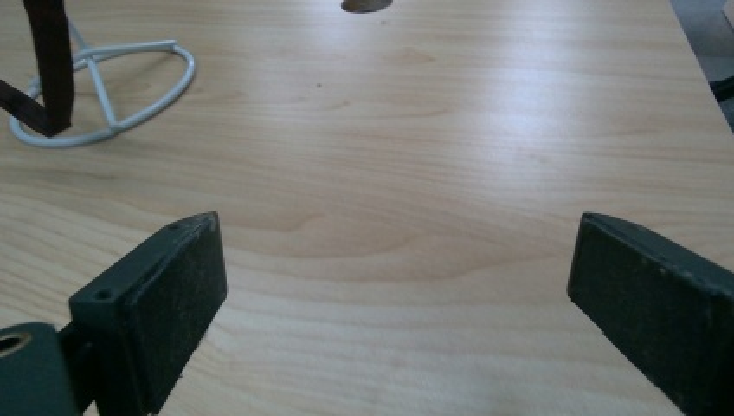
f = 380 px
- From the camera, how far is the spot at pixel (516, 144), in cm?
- Approximately 20.7cm.
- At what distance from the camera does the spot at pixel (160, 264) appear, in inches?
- Approximately 2.7in.
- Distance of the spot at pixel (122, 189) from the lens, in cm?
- Approximately 21.8cm.
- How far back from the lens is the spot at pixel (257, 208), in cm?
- Approximately 19.7cm.
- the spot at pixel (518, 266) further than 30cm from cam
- Nope.
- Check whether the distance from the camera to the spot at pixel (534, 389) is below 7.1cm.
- Nope.
